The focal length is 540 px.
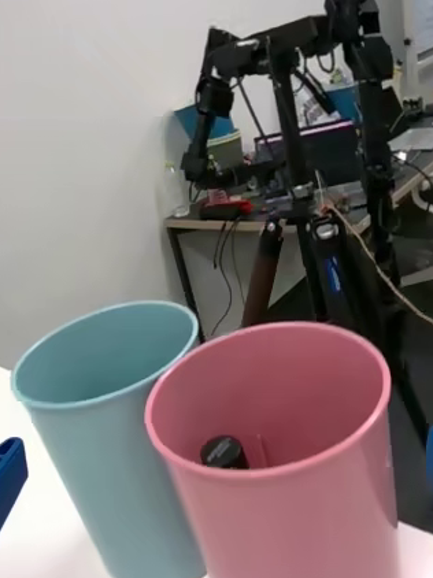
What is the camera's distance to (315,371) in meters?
0.43

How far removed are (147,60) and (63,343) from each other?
5.314 ft

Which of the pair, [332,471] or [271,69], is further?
[271,69]

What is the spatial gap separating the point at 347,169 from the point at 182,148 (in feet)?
2.04

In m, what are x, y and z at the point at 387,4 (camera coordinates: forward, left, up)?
(3.153, -1.007, 1.678)

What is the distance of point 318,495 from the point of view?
298 mm

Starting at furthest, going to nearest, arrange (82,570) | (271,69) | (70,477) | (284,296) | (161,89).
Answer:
(284,296) → (161,89) → (271,69) → (82,570) → (70,477)

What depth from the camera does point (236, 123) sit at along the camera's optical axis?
2.25 m

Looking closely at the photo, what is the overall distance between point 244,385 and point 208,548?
0.448 feet

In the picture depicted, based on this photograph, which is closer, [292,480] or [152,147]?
[292,480]

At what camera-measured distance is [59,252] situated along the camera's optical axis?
1723 millimetres

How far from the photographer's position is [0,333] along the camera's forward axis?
1610 mm

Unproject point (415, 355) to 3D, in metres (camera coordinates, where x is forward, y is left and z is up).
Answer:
(2.117, -0.790, -0.264)

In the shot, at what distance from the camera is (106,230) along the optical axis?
184.6cm

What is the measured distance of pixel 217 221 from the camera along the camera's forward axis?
186.5cm

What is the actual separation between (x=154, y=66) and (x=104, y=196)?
51.1 centimetres

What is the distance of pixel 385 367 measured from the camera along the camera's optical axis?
1.151ft

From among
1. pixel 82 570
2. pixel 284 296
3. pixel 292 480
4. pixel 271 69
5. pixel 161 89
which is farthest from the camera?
pixel 284 296

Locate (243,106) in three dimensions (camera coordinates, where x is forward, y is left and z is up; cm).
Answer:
(226.6, -11.3, 76.8)

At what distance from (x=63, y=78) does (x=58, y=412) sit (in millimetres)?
1507

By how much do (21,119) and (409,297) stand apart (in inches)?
71.88

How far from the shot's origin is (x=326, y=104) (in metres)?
2.50
